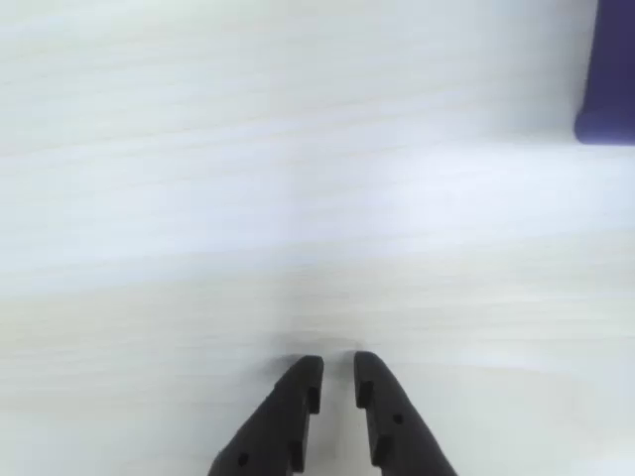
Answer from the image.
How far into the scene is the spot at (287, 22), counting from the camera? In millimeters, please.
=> 124 millimeters
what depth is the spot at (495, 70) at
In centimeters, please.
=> 11.6 centimeters
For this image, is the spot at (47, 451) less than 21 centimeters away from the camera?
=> yep
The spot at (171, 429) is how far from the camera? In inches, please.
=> 5.1 inches
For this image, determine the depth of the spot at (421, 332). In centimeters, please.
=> 12.1 centimeters
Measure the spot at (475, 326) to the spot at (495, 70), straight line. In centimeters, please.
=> 8.7 centimeters
